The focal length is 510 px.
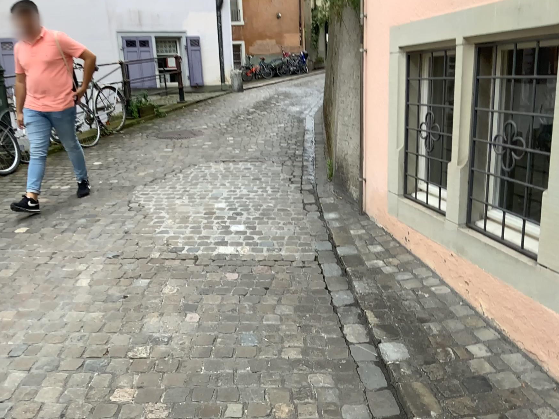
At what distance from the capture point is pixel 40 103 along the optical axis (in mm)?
4130

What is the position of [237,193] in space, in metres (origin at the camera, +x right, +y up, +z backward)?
(-0.36, 0.14, -4.43)

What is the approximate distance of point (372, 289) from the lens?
2750 millimetres

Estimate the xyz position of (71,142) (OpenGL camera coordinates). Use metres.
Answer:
(-1.85, 0.60, -4.53)

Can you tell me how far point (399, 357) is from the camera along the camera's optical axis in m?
2.19

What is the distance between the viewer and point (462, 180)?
2.61 m

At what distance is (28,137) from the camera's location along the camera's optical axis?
13.9 feet

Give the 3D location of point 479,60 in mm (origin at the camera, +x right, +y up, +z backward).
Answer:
(969, 724, -2499)

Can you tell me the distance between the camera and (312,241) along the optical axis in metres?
3.42

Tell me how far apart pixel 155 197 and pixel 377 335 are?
103 inches

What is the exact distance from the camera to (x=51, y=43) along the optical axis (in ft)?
13.3

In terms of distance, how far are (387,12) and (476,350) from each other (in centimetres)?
200

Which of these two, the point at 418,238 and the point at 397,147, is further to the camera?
the point at 397,147

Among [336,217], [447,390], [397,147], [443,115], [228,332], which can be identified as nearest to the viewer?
[447,390]

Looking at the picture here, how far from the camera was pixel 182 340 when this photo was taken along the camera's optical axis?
2427mm

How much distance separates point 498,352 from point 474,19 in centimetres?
144

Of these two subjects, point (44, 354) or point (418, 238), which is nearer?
point (44, 354)

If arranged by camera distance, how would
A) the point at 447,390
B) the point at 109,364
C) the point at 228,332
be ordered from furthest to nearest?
the point at 228,332, the point at 109,364, the point at 447,390

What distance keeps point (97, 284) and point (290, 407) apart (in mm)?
1491

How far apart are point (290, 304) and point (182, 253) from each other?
946 millimetres

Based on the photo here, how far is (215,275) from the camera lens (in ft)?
9.95

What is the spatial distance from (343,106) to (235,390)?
2.75 meters

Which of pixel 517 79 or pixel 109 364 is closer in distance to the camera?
pixel 517 79
